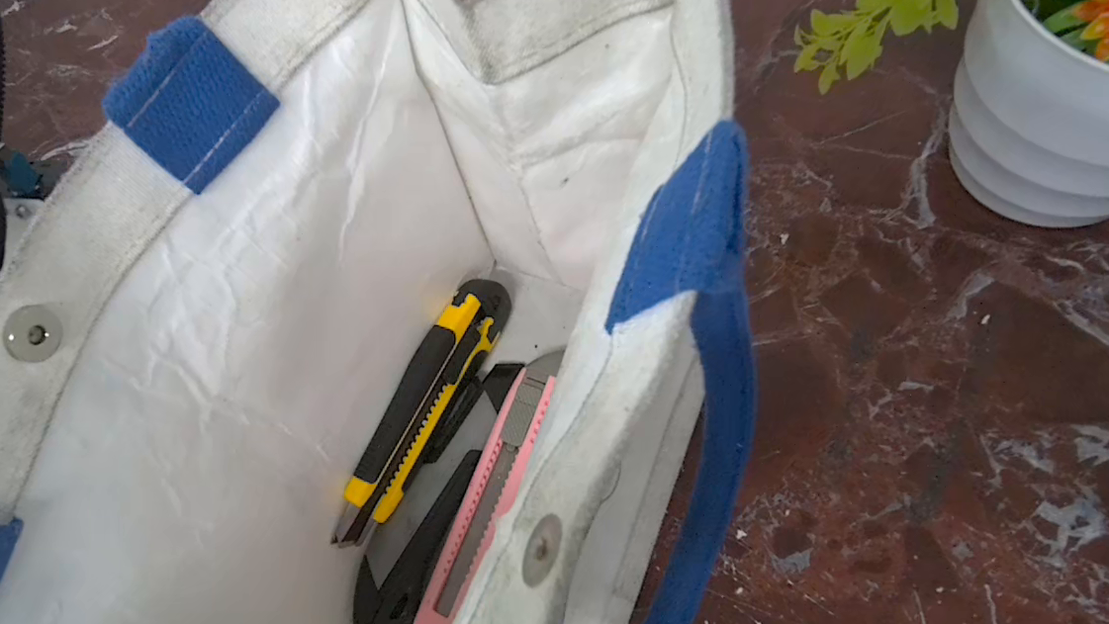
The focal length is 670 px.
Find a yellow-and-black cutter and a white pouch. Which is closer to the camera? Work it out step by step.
Yellow-and-black cutter: pixel (446, 360), depth ≈ 36.1 cm
White pouch: pixel (360, 141), depth ≈ 24.6 cm
Depths: 24.6 < 36.1
Closer to the camera: white pouch
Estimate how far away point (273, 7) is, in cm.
20.2
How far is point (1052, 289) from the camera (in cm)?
33.3
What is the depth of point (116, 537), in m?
0.21
